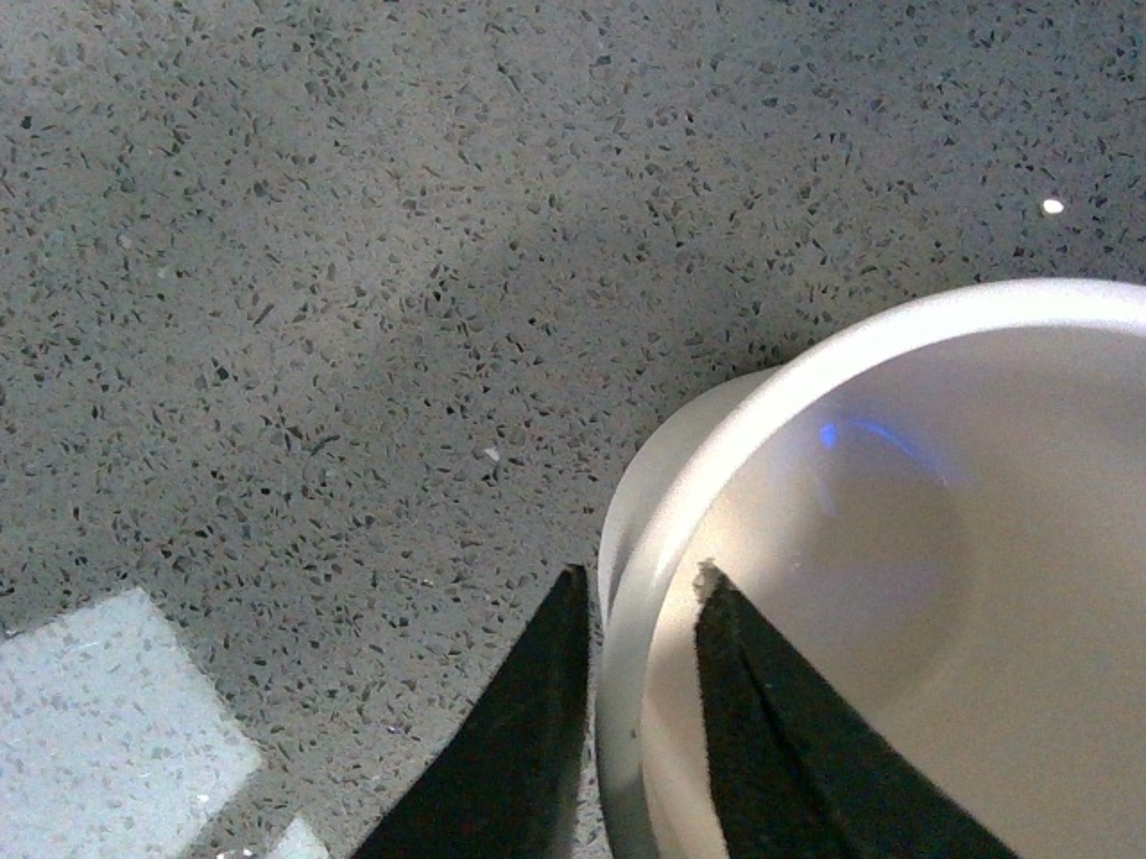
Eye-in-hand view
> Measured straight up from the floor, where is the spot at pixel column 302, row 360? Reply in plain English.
Relative to the floor, the height of the spot at pixel column 302, row 360 is 0.0 cm.
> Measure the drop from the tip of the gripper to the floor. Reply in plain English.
The fingertips are 5.2 cm off the floor.
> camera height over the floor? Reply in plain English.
The camera is 15.4 cm above the floor.
